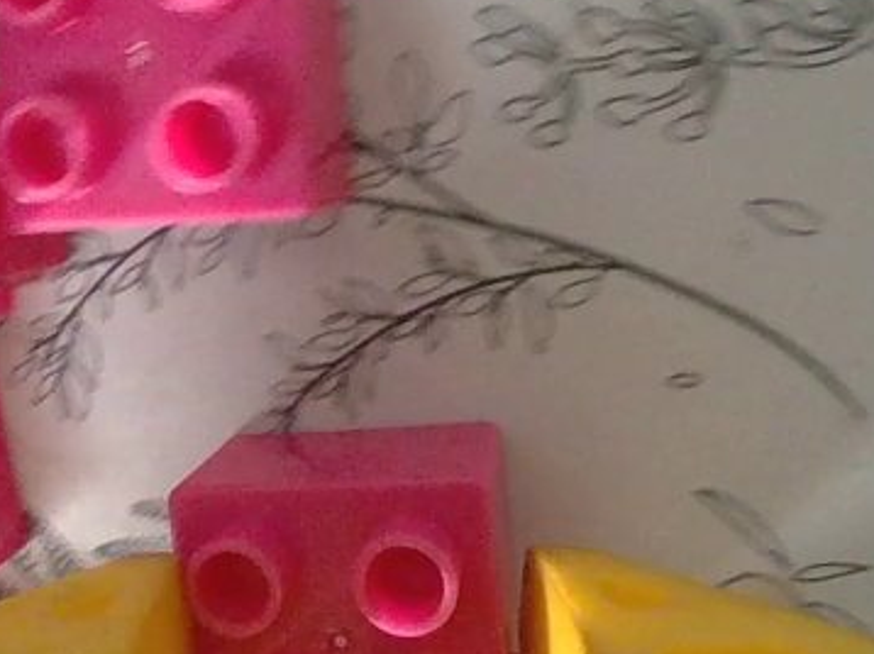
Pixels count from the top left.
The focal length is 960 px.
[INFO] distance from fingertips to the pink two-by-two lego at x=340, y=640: 0.2 inches
